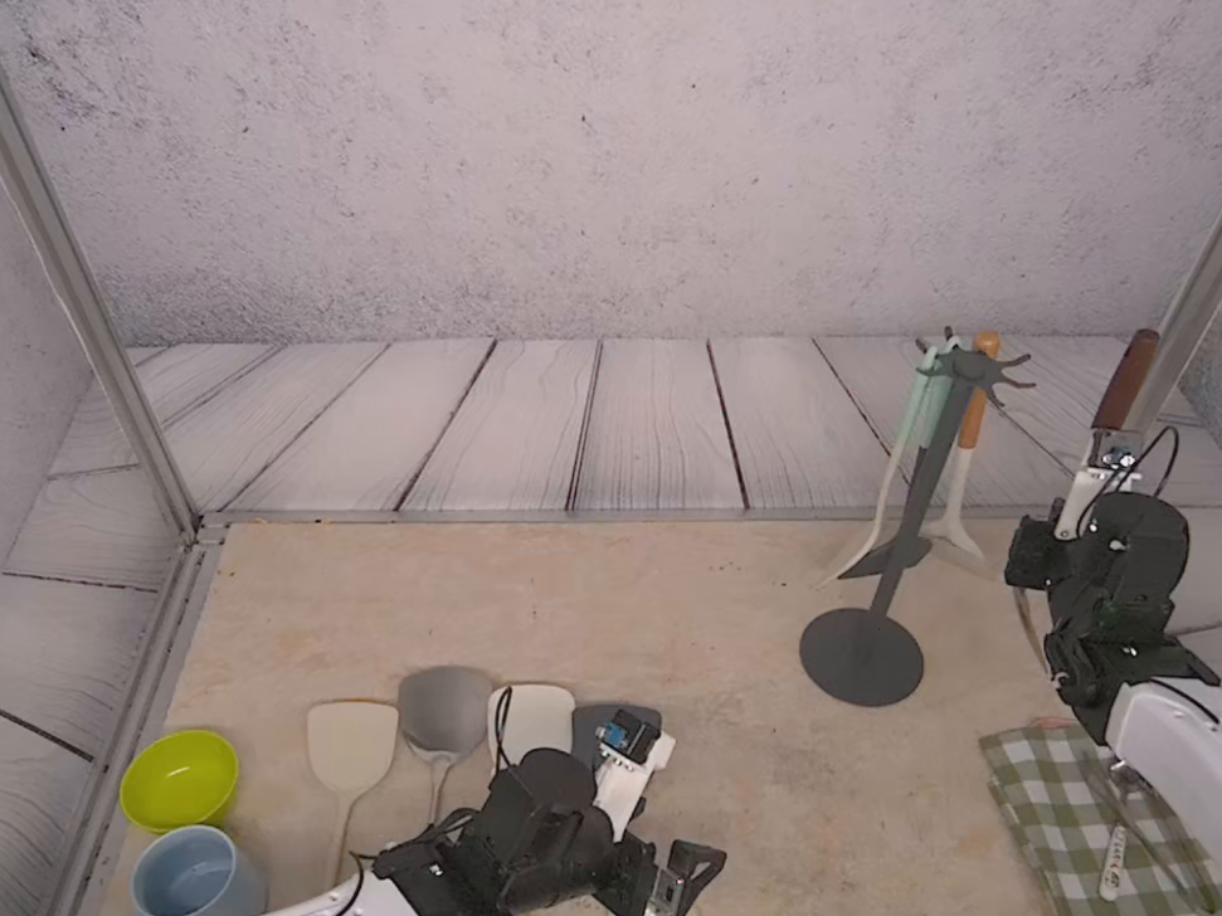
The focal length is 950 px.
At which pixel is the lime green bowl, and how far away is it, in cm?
(180, 778), 97.8 cm
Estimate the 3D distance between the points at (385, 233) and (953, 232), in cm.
58.9
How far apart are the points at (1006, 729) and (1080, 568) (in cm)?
38.6
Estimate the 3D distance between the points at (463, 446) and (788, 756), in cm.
54.3
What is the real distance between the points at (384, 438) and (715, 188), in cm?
49.3
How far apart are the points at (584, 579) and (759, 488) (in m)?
0.268
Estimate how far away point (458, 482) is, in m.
1.236
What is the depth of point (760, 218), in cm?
97.3
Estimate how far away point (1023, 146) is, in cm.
92.1
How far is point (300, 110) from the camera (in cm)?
89.3
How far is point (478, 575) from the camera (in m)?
1.177
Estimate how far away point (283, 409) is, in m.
1.154
